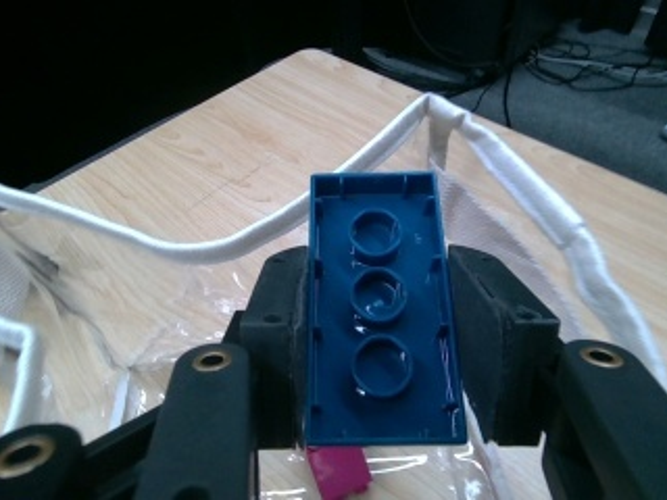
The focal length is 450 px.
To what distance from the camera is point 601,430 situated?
0.175 ft

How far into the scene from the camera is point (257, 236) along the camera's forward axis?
0.15 meters

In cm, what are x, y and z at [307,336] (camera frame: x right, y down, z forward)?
(-0.5, 1.7, 8.9)

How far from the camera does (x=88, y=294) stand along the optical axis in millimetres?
390

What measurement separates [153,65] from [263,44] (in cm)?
38.8

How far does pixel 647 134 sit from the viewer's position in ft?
4.72

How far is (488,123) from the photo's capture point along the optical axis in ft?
1.63

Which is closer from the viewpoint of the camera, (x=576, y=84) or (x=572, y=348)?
(x=572, y=348)

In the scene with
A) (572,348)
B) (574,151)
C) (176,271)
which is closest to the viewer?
(572,348)

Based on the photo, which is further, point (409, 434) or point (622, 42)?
point (622, 42)

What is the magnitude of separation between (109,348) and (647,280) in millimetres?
426

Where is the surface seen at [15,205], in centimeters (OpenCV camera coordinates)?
(-11.7, -1.7, 16.7)

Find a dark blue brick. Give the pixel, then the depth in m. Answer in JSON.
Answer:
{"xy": [378, 307], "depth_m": 0.094}

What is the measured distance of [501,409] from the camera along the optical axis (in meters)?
0.07

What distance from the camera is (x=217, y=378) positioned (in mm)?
63

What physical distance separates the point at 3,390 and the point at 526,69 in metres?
1.89

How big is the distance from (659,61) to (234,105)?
1852 mm

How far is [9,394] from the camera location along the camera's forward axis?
33.4 cm
